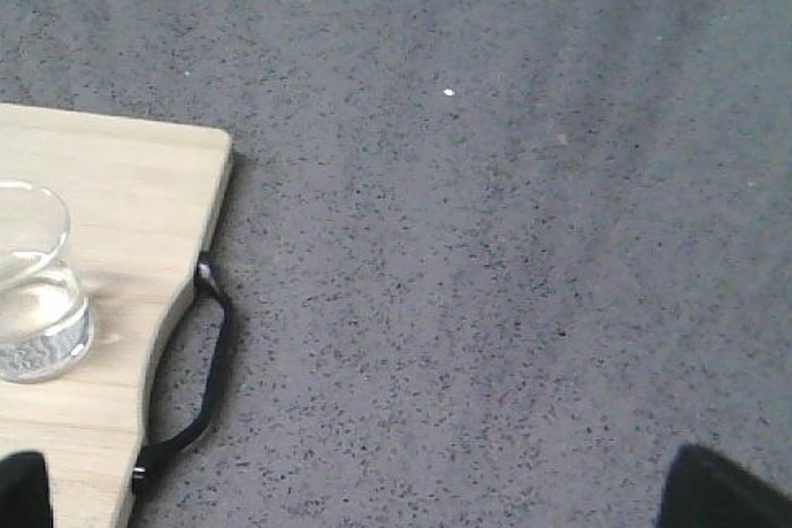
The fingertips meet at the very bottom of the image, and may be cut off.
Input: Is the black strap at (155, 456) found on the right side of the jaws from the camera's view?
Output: no
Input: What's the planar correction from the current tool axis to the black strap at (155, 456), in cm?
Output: left by 7.6 centimetres; down by 8.5 centimetres
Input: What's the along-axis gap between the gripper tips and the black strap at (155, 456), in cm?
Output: 14.8 centimetres
